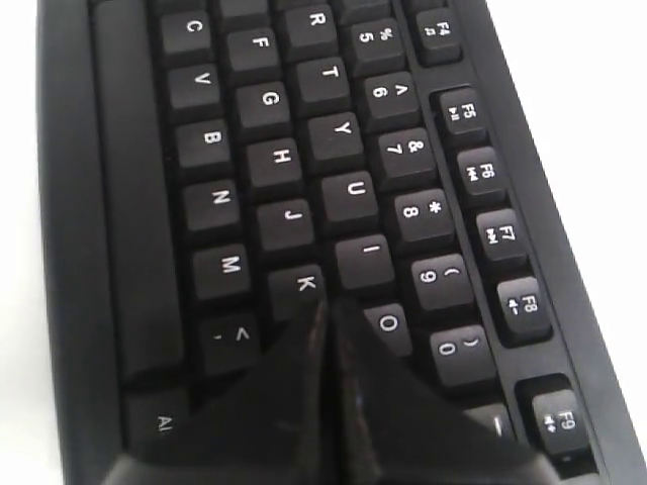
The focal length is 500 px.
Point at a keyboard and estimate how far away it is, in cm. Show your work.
Location: (254, 172)
Edges: (45, 242), (567, 242)
Size in pixels = 567 - 45 = 522 px
True size ≈ 14.5 cm
Distance = focal length · true size / size in pixels = 500 · 14.5 / 522 = 13.9 cm
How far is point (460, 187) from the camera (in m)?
0.141
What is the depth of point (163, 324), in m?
0.130
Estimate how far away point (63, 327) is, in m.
0.134
